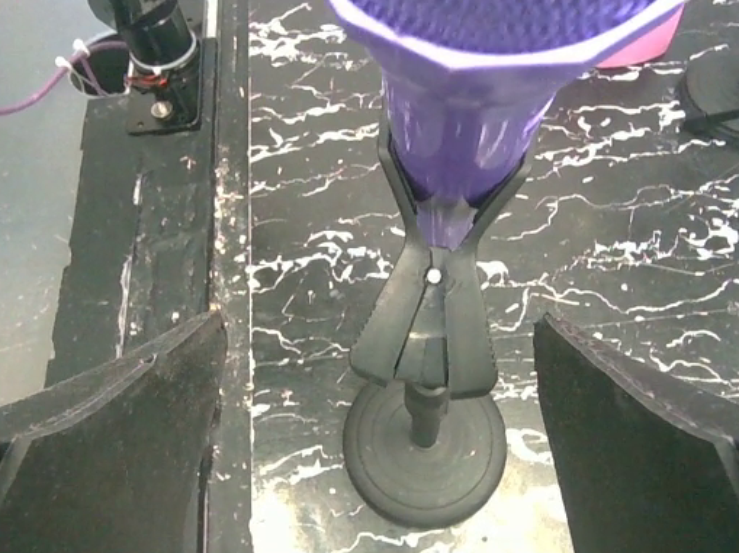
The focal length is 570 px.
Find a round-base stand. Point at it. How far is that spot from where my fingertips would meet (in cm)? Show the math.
Where the fingertips would meet: at (376, 328), depth ≈ 14.9 cm
Round-base stand: at (421, 486), depth ≈ 37.4 cm
Ahead = object depth - fingertip depth = 37.4 - 14.9 = 22.5 cm
Right of the fingertips ≈ 2.7 cm
Down from the fingertips ≈ 13.5 cm
Total distance = sqrt(ahead^2 + right^2 + down^2) = sqrt(22.5^2 + 2.7^2 + 13.5^2) = 26.4 cm
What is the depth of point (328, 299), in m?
0.444
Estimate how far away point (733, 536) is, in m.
0.064
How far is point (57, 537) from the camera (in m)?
0.074
